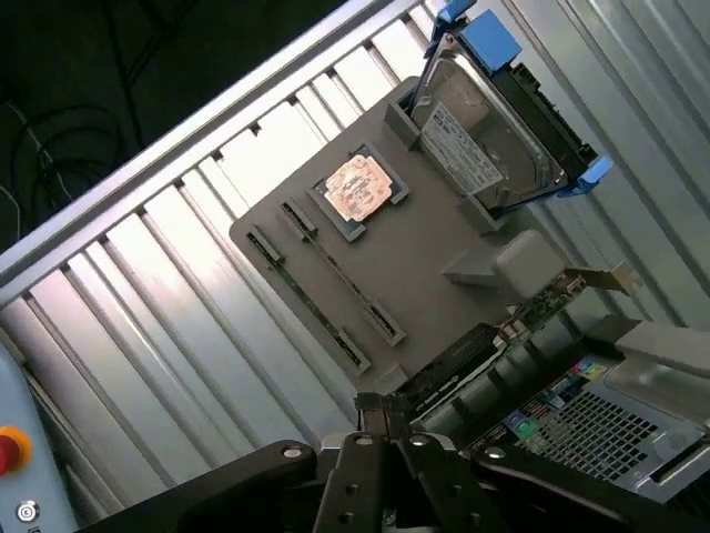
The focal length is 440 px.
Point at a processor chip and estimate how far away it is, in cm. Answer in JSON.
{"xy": [358, 188], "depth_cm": 34.9}
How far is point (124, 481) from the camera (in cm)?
36.8
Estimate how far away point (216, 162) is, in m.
0.374
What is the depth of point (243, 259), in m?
0.369
